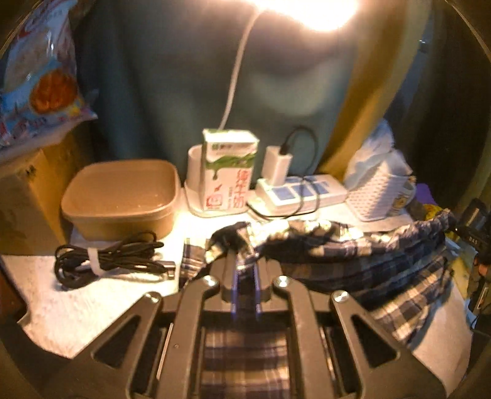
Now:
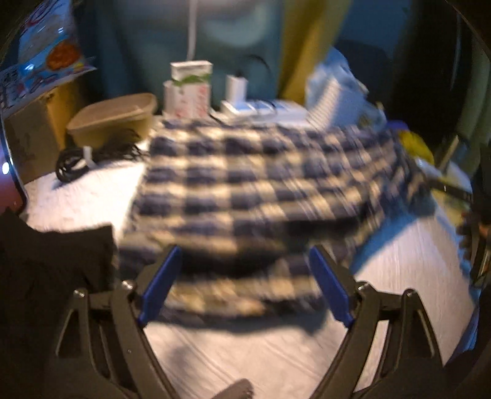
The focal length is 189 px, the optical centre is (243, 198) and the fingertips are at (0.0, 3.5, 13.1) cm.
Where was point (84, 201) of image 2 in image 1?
[100, 324]
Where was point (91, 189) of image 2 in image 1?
[107, 309]
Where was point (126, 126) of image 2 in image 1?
[143, 226]
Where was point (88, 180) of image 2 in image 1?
[100, 293]
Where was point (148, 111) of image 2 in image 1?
[171, 205]
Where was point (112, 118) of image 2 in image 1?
[124, 214]
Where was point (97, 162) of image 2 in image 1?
[108, 270]
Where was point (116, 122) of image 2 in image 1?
[129, 219]
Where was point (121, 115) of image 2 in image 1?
[137, 211]
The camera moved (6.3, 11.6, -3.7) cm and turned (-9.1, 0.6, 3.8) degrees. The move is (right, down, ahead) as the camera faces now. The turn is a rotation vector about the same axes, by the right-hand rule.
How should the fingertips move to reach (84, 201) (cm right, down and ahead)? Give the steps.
In image 1: (100, 324)
Lens distortion: too large to triangulate
Depth by eye ≈ 17.1 cm
Right of the camera ≈ -19.7 cm
Down from the camera ≈ 0.3 cm
Offset = (right, down, depth) - fingertips = (-19.7, 0.3, 17.1) - (0.0, 3.5, 13.1) = (-19.7, -3.2, 4.0) cm
Would closing now pinch that exact spot? no
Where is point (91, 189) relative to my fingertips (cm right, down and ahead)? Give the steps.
In image 1: (107, 309)
Lens distortion: too large to triangulate
Depth by eye ≈ 18.5 cm
Right of the camera ≈ -19.6 cm
Down from the camera ≈ -1.2 cm
Offset = (right, down, depth) - fingertips = (-19.6, -1.2, 18.5) - (0.0, 3.5, 13.1) = (-19.6, -4.7, 5.4) cm
Would closing now pinch that exact spot? no
